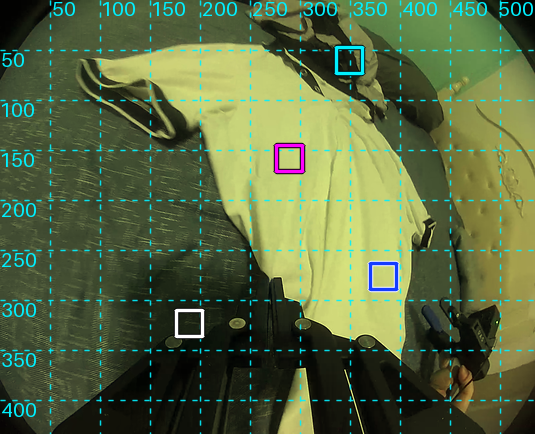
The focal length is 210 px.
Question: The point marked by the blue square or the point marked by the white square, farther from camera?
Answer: point marked by the blue square

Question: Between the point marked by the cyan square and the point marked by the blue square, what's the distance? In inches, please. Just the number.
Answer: 21.9

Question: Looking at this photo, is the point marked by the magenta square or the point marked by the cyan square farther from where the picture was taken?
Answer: point marked by the cyan square

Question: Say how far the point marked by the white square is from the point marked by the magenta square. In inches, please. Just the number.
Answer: 6.5

